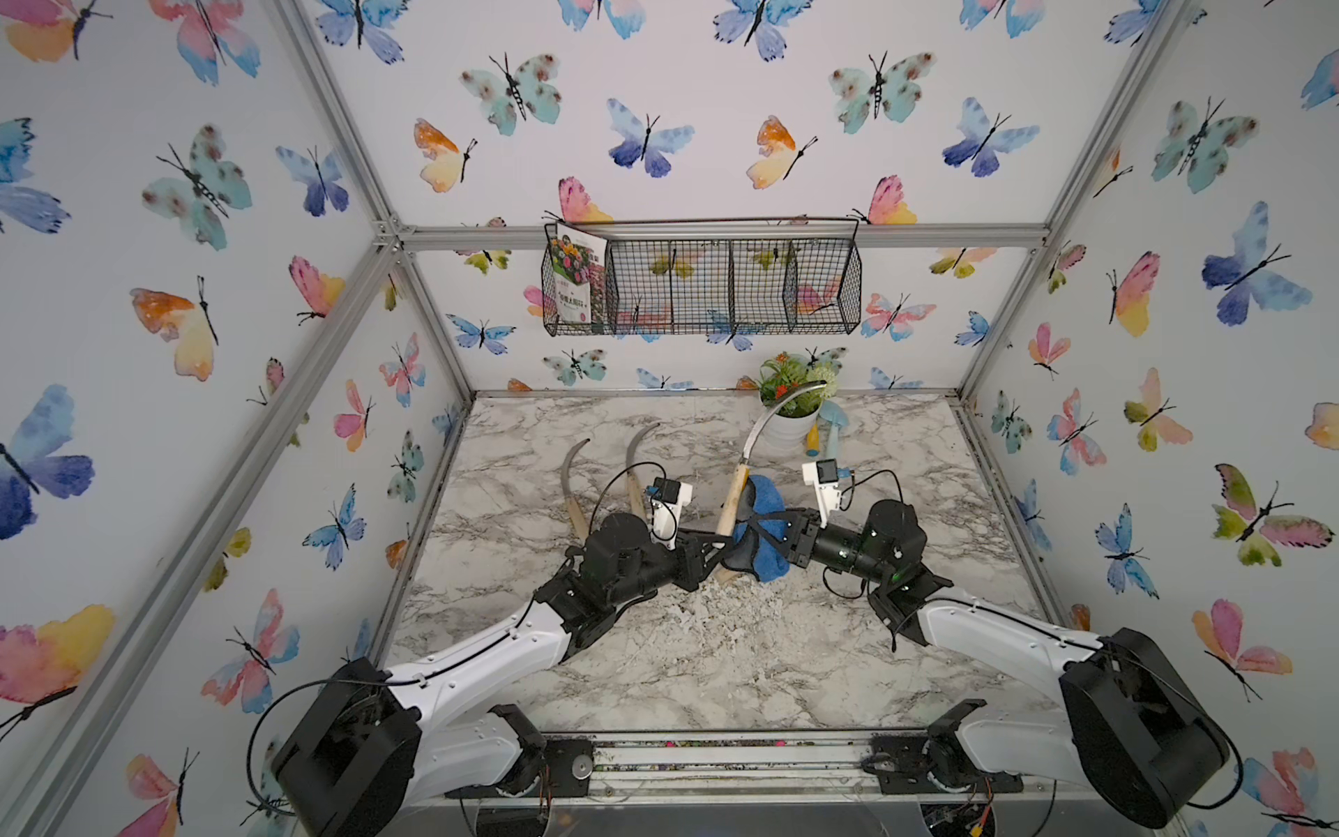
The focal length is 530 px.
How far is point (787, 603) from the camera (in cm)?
91.6
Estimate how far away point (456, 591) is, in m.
0.930
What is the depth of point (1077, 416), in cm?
91.8
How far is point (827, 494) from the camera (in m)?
0.719
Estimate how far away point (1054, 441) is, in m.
0.972
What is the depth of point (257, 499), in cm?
61.6
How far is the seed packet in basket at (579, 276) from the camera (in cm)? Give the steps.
True size ≈ 15.5 cm
Endpoints: (579, 229), (579, 322)
Apparent size = 322 − 229 = 93 px
Depth = focal length × true size / apparent size = 530 × 15.5 / 93 = 88.3 cm
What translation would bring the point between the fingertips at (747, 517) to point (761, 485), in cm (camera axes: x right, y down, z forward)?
2.1, -4.5, 0.1
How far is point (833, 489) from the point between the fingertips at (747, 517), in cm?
12.8
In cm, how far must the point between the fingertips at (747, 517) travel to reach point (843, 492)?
13.9
